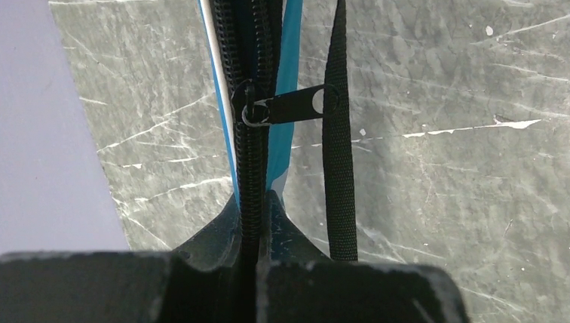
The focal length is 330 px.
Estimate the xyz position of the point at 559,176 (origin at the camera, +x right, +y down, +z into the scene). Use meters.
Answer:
(0.246, 0.013, 0.299)

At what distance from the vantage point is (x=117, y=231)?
1.884 feet

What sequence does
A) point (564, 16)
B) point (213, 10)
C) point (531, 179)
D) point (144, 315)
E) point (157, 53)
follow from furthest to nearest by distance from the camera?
1. point (157, 53)
2. point (531, 179)
3. point (564, 16)
4. point (213, 10)
5. point (144, 315)

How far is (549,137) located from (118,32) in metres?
0.521

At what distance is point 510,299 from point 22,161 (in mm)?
637

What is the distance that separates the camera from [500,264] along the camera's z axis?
34.1cm

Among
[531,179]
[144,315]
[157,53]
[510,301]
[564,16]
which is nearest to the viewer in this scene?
[144,315]

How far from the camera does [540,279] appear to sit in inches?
12.99

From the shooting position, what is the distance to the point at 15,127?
0.443m

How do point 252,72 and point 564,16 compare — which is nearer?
point 252,72

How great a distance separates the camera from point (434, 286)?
0.110 ft

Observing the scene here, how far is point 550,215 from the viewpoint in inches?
12.22

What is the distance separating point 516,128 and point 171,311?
34.8 centimetres

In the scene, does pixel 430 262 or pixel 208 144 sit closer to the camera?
pixel 430 262

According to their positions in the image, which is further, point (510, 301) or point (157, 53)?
point (157, 53)

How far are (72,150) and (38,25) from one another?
197 millimetres

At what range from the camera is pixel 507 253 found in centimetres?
33.5

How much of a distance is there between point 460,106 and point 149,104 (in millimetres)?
395

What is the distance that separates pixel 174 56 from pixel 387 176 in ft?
1.009

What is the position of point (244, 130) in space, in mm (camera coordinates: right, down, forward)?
(-11, -8, 86)

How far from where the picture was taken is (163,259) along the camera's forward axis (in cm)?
3.4

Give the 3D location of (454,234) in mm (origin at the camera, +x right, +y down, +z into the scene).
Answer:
(179, 77, 349)

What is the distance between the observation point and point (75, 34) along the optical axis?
1.586 feet
